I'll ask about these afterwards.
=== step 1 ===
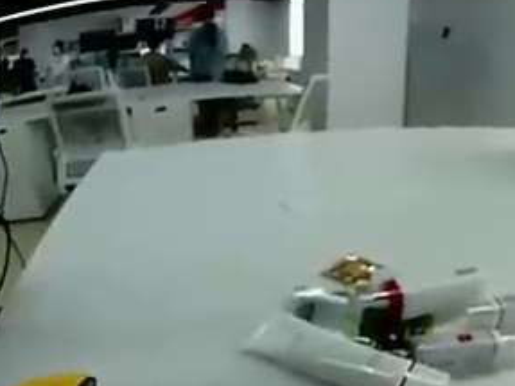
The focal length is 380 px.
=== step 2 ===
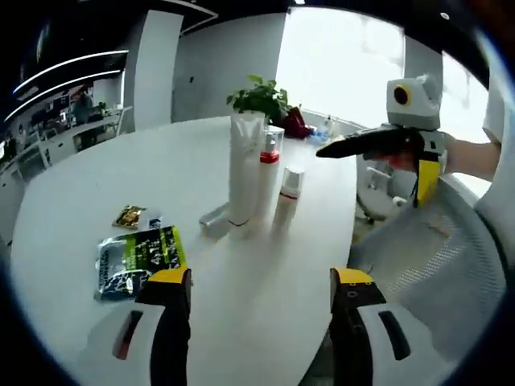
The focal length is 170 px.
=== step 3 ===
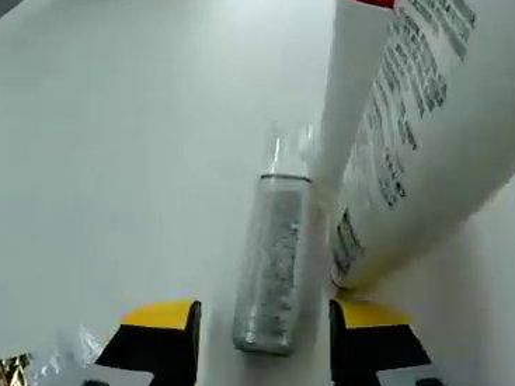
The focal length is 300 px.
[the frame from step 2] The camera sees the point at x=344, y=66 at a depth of 160.1 cm.
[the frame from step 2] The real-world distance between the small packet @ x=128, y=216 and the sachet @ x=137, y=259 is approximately 11.6 cm.
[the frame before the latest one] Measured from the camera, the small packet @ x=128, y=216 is 25.8 cm away.
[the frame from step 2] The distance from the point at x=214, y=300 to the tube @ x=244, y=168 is 16.8 cm.
